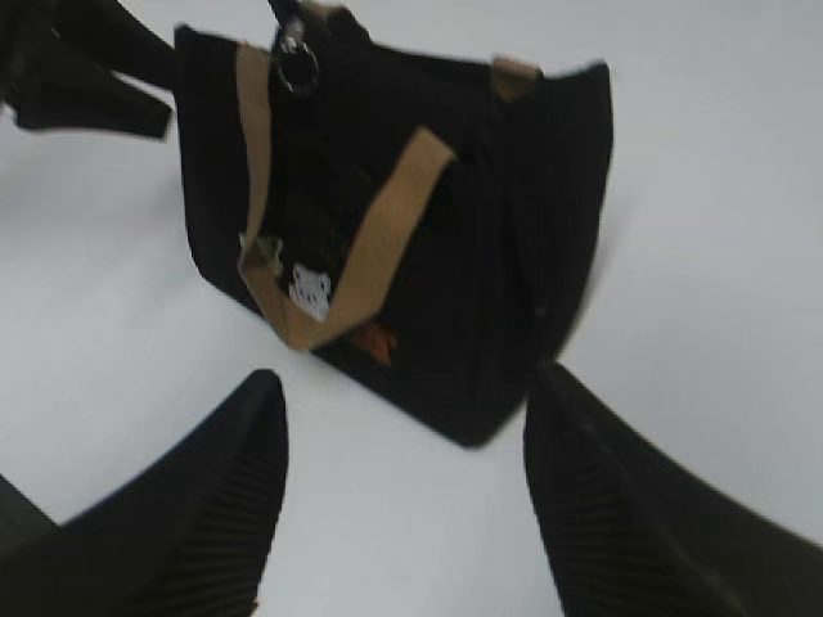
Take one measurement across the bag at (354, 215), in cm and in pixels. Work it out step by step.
Actual span ≈ 27.8 cm
Edge pixels: (184, 179), (589, 266)
Span in the image = √((589 - 184)² + (266 - 179)²) = 414 px
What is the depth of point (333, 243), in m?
0.369
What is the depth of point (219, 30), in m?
0.737
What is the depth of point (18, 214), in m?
0.578
